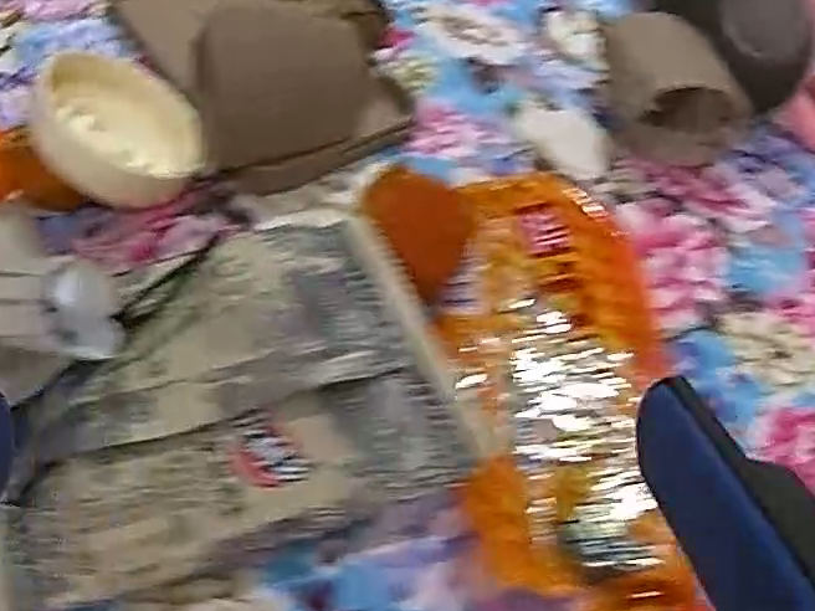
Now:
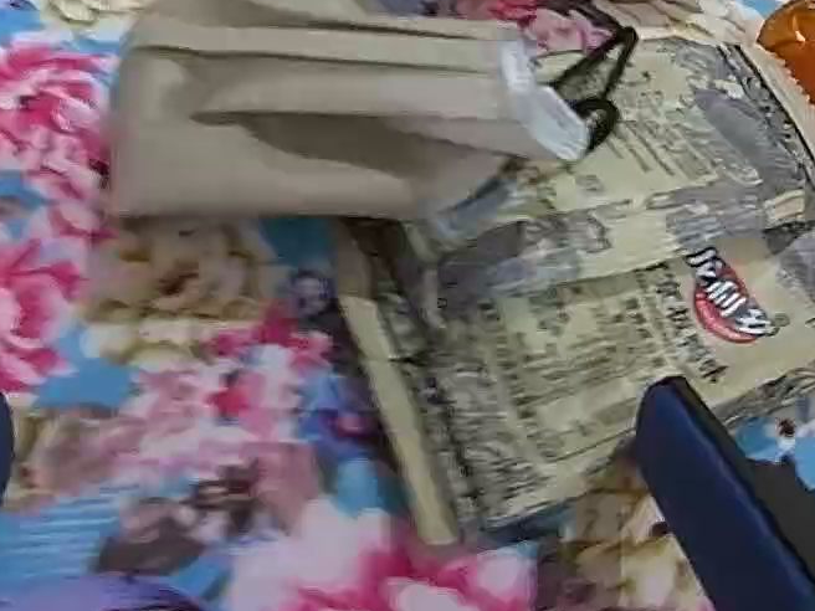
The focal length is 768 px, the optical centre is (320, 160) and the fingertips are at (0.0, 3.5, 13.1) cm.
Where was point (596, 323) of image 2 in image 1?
[143, 475]
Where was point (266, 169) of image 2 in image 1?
out of view
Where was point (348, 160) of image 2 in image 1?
out of view
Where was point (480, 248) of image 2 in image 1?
[64, 421]
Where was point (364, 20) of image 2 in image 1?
out of view
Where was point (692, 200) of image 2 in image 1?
[241, 373]
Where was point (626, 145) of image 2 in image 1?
[205, 330]
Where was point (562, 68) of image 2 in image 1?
[164, 273]
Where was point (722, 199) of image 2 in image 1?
[268, 369]
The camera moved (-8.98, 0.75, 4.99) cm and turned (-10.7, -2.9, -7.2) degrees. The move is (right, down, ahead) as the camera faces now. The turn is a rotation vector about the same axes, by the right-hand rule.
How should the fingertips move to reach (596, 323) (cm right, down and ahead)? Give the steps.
Same point in image 1: (143, 475)
Lens distortion: too large to triangulate
Depth ≈ 12.9 cm
Right of the camera ≈ 5.0 cm
Down from the camera ≈ 2.9 cm
From the fingertips = (right, down, depth) - fingertips = (5.0, 2.9, 12.9) - (0.0, 3.5, 13.1) = (5.0, -0.6, -0.2) cm
Would the fingertips close on that exact spot? maybe
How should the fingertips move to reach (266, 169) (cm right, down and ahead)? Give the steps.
Same point in image 1: out of view, so can't triangulate
Depth ≈ 13.6 cm
Right of the camera = (x - centre x) · depth / focal length = (266 - 320) · 13.6 / 768 = -1.0 cm
Down from the camera = (y - centre y) · depth / focal length = (169 - 160) · 13.6 / 768 = 0.2 cm
From the fingertips = (right, down, depth) - fingertips = (-1.0, 0.2, 13.6) - (0.0, 3.5, 13.1) = (-1.0, -3.3, 0.5) cm
Would the fingertips close on that exact spot? no
